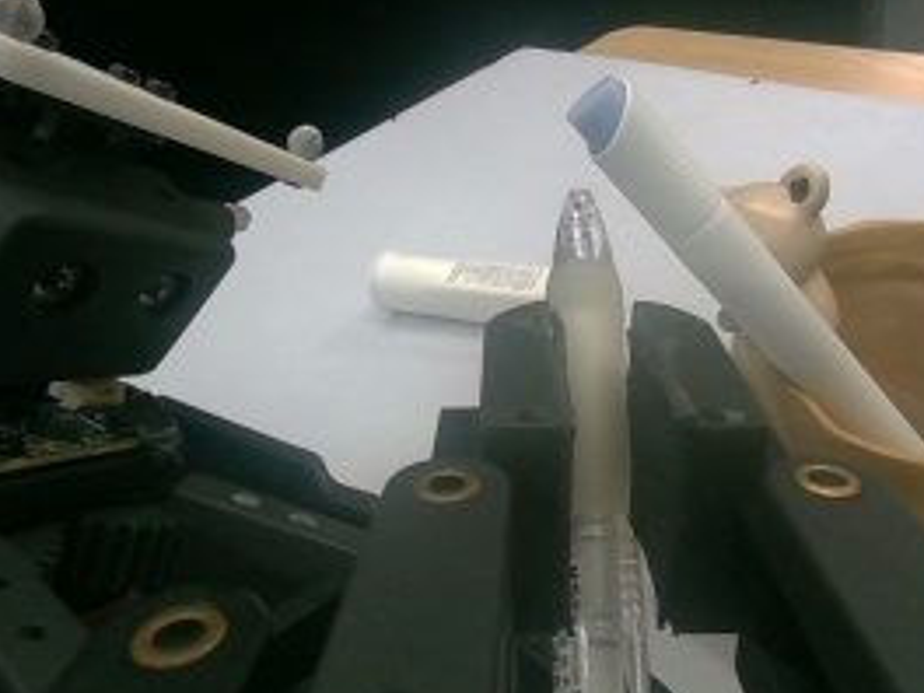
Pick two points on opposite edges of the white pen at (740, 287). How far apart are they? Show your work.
Real size ≈ 1.2 cm
Endpoints: (721, 304), (775, 260)
Size in the image = sqrt((775 - 721)^2 + (304 - 260)^2) = 70 px
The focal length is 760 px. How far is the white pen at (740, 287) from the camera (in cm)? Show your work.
Distance = focal length * real size / size in the image = 760 * 1.2 / 70 = 13.0 cm
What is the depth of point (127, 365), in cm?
13.3
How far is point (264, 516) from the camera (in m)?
0.126
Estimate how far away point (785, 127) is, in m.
0.387
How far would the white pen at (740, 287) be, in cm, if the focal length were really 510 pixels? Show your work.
Distance = focal length * real size / size in the image = 510 * 1.2 / 70 = 8.7 cm
